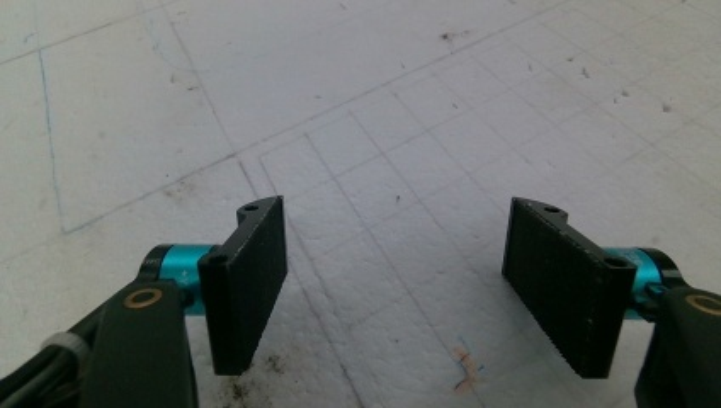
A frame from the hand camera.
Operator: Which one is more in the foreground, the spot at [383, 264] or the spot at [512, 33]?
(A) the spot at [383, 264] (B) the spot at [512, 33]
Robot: A
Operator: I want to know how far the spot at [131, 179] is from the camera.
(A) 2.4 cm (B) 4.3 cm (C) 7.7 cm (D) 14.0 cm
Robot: D
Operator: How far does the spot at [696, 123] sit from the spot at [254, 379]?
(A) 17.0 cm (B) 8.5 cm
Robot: A
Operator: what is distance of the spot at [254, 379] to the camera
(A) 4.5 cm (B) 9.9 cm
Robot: B
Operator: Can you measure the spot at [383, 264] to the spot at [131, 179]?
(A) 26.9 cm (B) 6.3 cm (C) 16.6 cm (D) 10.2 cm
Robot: D
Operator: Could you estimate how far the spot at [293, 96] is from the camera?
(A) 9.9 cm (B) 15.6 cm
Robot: B
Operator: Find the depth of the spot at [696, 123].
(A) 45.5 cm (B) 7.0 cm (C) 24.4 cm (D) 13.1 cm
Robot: D
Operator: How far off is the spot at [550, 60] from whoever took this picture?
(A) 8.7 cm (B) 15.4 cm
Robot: B
